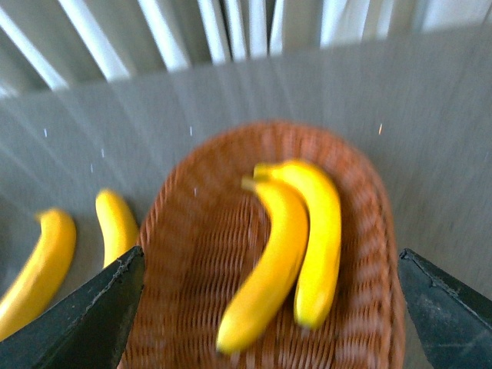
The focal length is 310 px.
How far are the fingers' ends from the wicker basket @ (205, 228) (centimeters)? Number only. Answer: 26.6
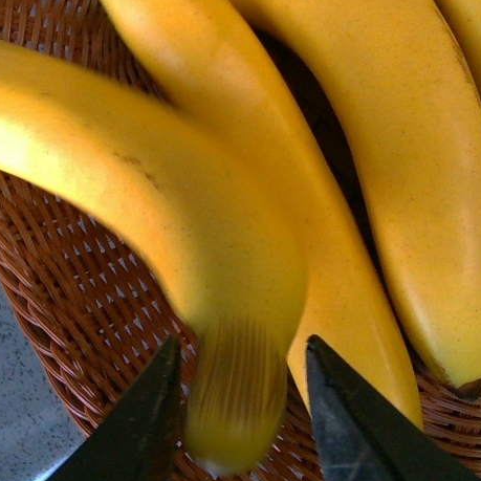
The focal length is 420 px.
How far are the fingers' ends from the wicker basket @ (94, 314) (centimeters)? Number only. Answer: 7.9
